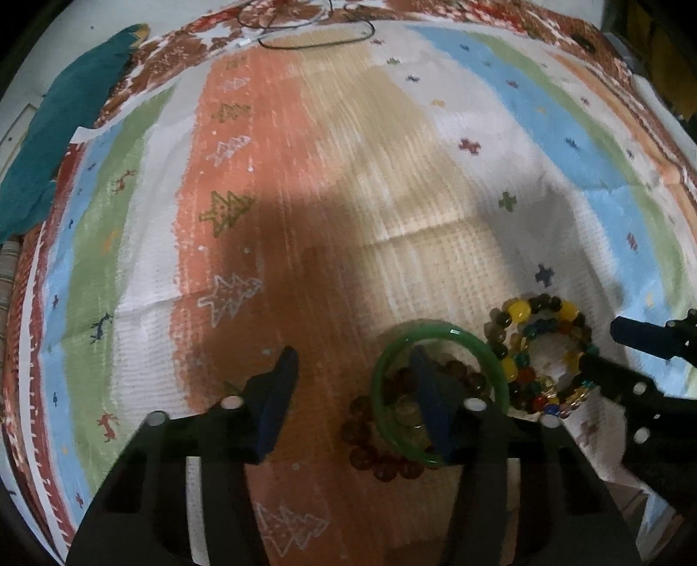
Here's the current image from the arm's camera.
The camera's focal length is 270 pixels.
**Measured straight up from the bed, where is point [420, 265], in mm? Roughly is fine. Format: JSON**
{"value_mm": 0}

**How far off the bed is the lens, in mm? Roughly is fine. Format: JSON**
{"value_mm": 137}

